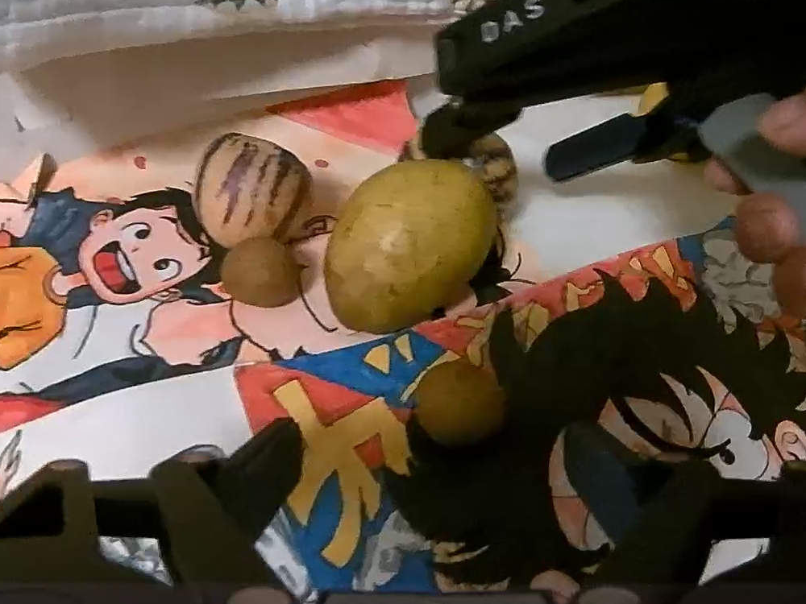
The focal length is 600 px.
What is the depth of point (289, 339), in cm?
21.6
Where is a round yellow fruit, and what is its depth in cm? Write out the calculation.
Pixel: (413, 237)
Opposite edges: (347, 326), (463, 164)
Size in the image = √((463 − 347)² + (326 − 164)²) = 199 px
Actual size ≈ 7.2 cm
Depth = focal length × actual size / size in the image = 600 × 7.2 / 199 = 21.7 cm
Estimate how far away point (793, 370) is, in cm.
22.9
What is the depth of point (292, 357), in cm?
20.7
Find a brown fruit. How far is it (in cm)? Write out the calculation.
Pixel: (260, 269)
Opposite edges: (260, 237), (260, 306)
Size in the image = 306 − 237 = 69 px
Actual size ≈ 2.7 cm
Depth = focal length × actual size / size in the image = 600 × 2.7 / 69 = 23.5 cm
